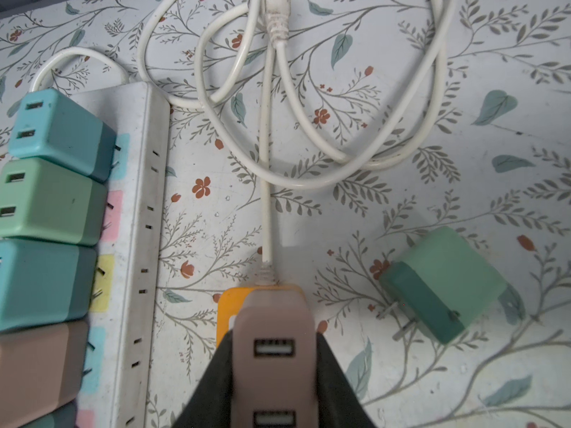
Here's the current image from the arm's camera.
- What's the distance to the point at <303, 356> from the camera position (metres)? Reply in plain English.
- Along the camera's viewing axis, the point at <303, 356> is 0.07 metres out.
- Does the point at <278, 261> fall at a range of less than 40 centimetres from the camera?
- Yes
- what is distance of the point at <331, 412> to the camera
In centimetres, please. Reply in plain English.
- Along the camera's viewing axis, the point at <331, 412> is 6 centimetres out.
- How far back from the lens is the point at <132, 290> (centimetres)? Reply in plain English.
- The point at <132, 290> has a depth from the camera of 15 centimetres.
